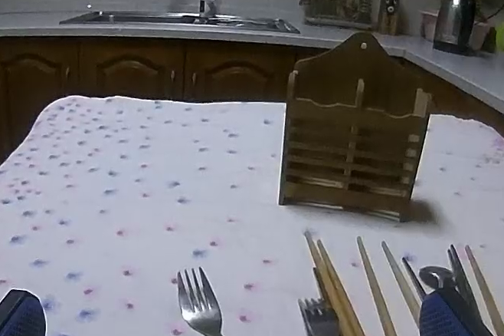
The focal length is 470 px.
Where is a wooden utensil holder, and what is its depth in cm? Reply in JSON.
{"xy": [355, 110], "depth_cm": 45.8}
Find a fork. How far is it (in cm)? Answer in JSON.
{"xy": [197, 304], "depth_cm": 33.9}
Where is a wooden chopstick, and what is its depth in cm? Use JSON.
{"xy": [380, 304], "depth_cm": 35.3}
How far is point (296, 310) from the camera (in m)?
0.345
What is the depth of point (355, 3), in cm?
180.8
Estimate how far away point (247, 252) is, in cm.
41.8
